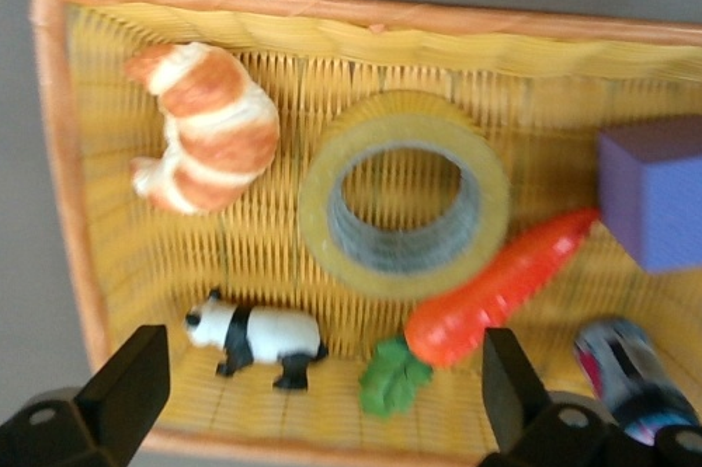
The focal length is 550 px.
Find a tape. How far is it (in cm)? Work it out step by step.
Location: (421, 261)
Opposite edges: (301, 194), (508, 194)
Span in pixels = 508 - 301 = 207 px
Physical span ~ 11.0 cm
Distance = focal length * physical span / span in pixels = 550 * 11.0 / 207 = 29.2 cm
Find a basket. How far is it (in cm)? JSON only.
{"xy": [541, 79], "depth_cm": 31.1}
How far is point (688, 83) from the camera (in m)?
0.302
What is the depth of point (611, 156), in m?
0.302
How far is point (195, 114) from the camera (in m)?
0.265
